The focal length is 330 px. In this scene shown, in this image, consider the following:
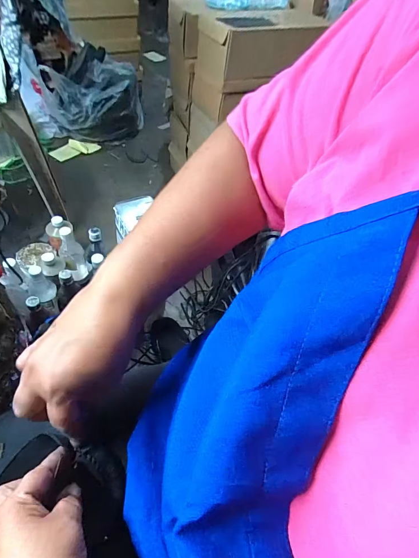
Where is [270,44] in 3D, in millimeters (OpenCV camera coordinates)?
(138, -583, 979)

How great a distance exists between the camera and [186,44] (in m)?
1.037

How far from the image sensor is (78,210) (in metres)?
1.268

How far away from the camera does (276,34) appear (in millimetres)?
965

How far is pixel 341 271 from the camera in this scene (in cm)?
15.4

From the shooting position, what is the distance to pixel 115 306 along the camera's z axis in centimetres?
23.8

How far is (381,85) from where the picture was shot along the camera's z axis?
0.606ft

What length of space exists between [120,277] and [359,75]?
18.1cm

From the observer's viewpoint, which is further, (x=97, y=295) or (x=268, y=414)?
(x=97, y=295)

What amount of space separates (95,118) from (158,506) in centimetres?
144.7

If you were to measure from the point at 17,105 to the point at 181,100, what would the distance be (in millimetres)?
572

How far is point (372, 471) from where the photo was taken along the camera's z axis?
137 mm

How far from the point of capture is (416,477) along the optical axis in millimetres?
127

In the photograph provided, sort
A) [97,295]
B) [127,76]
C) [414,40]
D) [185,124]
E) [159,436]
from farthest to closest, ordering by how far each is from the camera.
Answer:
[127,76] → [185,124] → [159,436] → [97,295] → [414,40]

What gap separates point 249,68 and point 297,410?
3.484 feet

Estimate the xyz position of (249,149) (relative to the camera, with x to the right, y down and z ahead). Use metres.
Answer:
(0.026, -0.096, 0.280)

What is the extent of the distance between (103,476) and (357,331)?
0.252 meters

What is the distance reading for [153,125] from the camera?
1650mm

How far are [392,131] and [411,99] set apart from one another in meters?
0.013

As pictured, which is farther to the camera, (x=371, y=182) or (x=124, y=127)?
(x=124, y=127)

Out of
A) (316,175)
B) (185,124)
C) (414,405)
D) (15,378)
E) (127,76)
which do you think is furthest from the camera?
(127,76)

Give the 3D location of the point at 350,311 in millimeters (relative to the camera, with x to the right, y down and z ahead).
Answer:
(57, 16, 146)

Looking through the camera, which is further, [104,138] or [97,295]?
[104,138]
